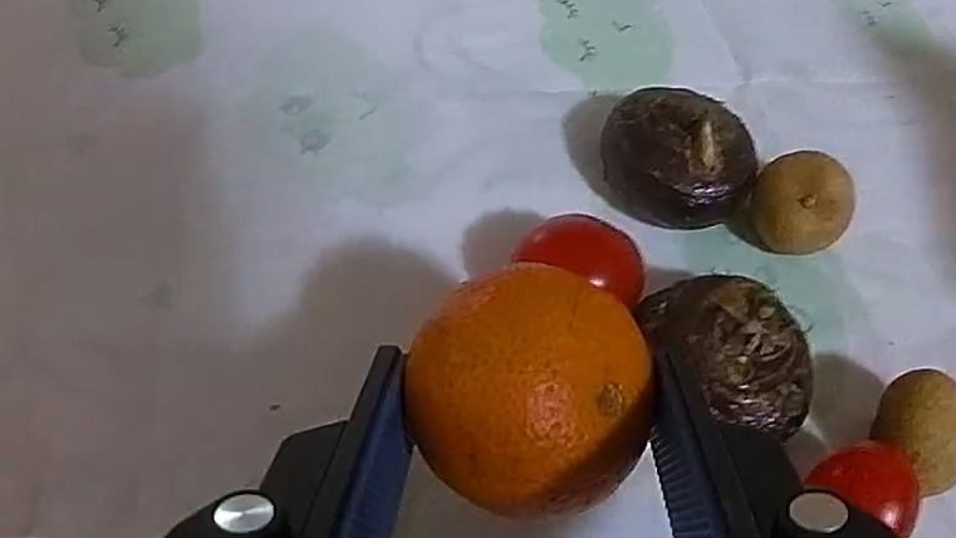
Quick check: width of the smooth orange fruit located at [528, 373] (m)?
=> Probably around 0.035 metres.
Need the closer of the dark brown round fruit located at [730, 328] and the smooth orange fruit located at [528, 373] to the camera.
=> The smooth orange fruit is in front.
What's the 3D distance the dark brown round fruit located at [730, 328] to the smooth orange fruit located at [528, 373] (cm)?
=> The distance is about 6.2 centimetres.
